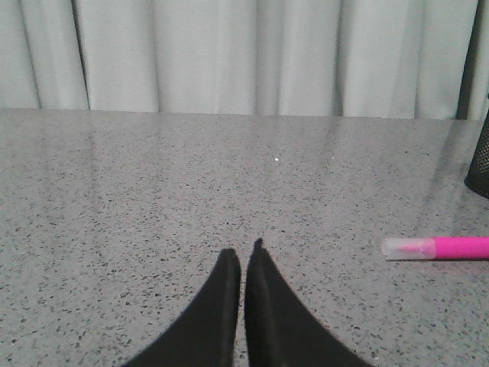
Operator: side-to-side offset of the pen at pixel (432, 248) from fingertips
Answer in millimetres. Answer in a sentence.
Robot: The left/right displacement of the pen at pixel (432, 248) relative to the tool tip is 136 millimetres right.
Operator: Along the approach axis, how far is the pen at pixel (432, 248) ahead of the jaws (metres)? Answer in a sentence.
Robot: Counting only the direction the gripper points, the pen at pixel (432, 248) is ahead of the jaw tips by 0.136 metres.
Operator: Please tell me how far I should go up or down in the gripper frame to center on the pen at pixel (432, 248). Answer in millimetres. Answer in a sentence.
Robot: The TCP, moving up or down in the end effector's frame to center on the pen at pixel (432, 248), needs to go 77 millimetres down.
